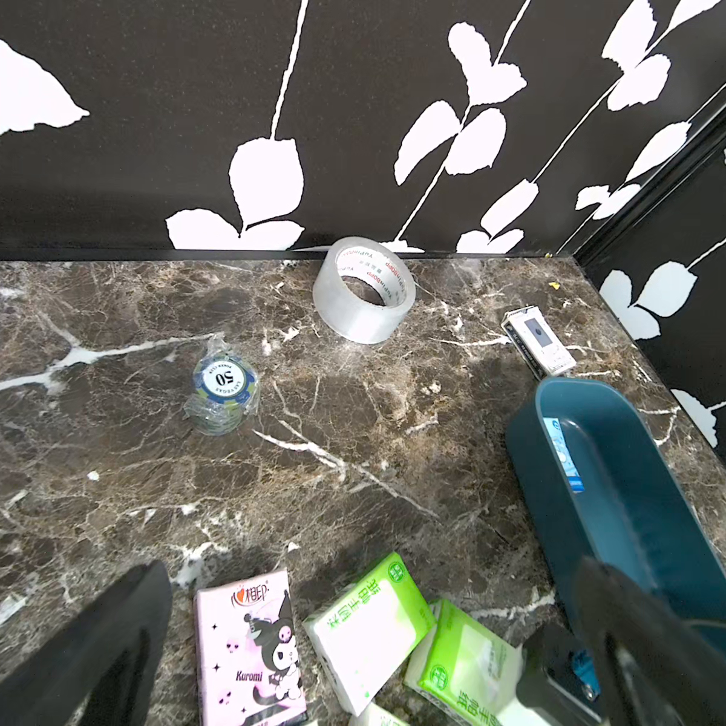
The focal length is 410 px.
Measured side to side, is the translucent grey tape roll larger than 70 mm? (yes/no)

yes

In this picture, how far from the camera is the translucent grey tape roll in mm? Digits only.

398

